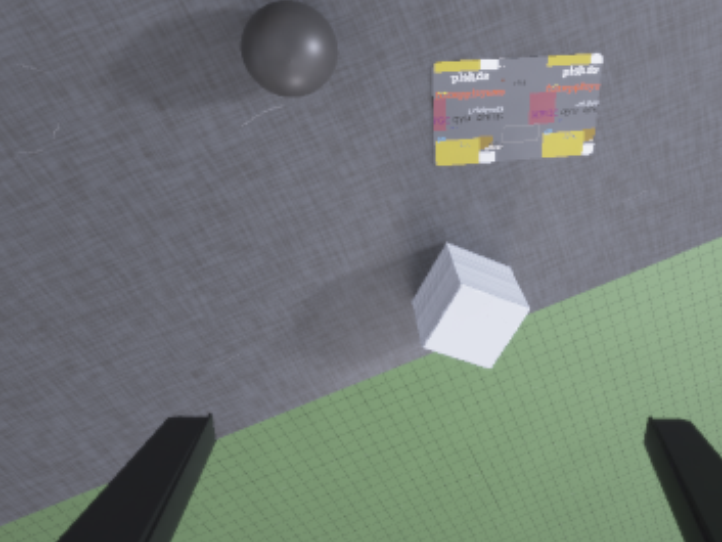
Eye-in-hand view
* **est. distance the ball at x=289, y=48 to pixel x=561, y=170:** 6.3 inches
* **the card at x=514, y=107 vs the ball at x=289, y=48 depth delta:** 2.2 inches
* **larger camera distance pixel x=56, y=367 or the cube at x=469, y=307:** pixel x=56, y=367
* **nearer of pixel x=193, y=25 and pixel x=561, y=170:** pixel x=193, y=25
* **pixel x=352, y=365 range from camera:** 14.8 inches
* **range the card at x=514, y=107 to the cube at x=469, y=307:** 4.1 inches
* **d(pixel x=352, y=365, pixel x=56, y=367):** 6.2 inches
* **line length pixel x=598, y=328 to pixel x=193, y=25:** 47.4 inches
